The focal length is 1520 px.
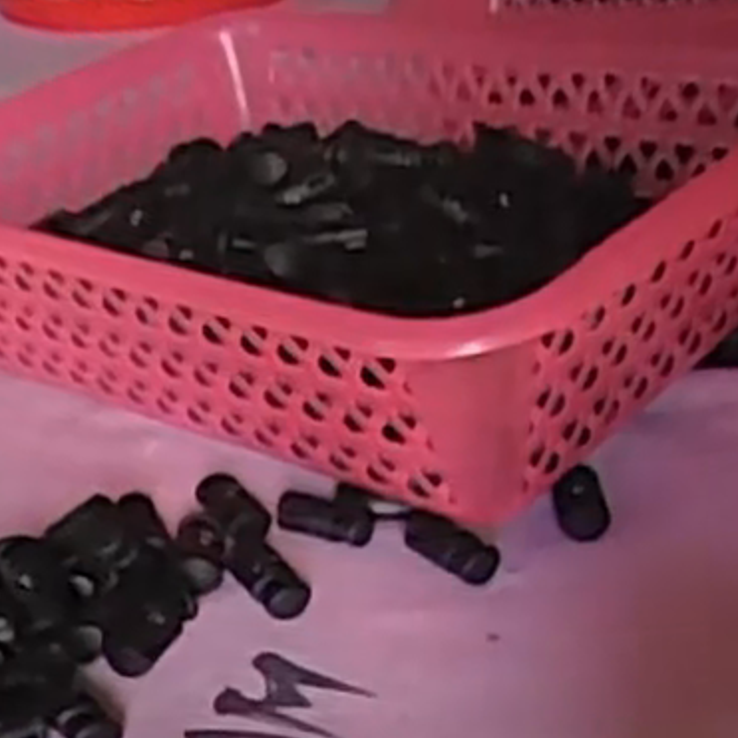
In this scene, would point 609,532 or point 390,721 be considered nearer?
point 390,721

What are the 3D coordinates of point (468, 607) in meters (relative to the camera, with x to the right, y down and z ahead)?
(0.026, 0.062, 0.391)

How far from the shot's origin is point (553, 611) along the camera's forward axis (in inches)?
15.25

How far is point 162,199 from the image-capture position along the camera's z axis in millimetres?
505

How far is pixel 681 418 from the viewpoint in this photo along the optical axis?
0.454 m

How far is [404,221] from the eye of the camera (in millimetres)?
472

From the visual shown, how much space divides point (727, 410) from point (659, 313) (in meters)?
0.053

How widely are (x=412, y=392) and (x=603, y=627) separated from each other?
0.251 feet

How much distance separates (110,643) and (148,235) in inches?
5.66

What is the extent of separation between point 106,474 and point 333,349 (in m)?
0.114

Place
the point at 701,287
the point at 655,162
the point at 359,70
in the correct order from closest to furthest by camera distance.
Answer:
1. the point at 701,287
2. the point at 655,162
3. the point at 359,70

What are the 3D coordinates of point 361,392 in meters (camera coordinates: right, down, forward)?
(-0.002, 0.006, 0.388)

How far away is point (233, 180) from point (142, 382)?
0.266 ft

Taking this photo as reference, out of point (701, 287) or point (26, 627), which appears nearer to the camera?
point (26, 627)

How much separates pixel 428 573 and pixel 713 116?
0.197 meters

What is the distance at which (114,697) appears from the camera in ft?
1.195

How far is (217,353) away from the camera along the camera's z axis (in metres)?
0.422

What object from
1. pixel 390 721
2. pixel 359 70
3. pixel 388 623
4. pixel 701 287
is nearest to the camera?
pixel 390 721

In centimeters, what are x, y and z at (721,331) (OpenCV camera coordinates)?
(10.6, -1.1, 45.9)

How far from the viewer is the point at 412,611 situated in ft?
1.287

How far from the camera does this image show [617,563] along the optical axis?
1.323ft

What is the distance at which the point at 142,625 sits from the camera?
379mm
